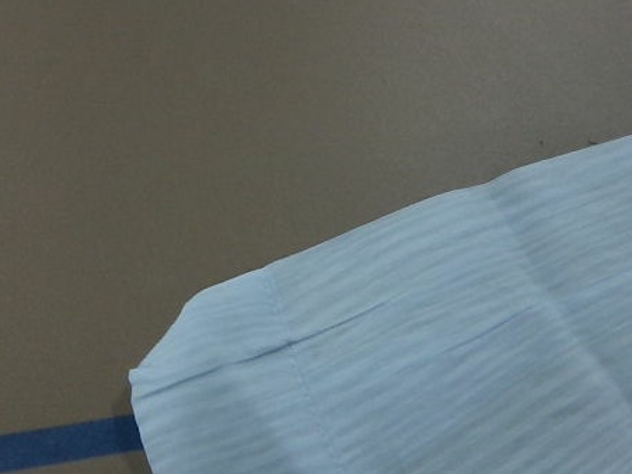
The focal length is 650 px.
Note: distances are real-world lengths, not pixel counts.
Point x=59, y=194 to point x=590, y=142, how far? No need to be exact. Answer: Around 0.20 m.
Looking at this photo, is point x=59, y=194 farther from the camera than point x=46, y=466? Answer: Yes.
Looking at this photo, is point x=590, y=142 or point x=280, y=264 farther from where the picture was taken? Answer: Point x=590, y=142.
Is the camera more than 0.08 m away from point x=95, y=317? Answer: Yes.
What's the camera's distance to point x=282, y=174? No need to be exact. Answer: Around 0.23 m.
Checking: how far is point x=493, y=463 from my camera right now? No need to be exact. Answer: Around 0.19 m.
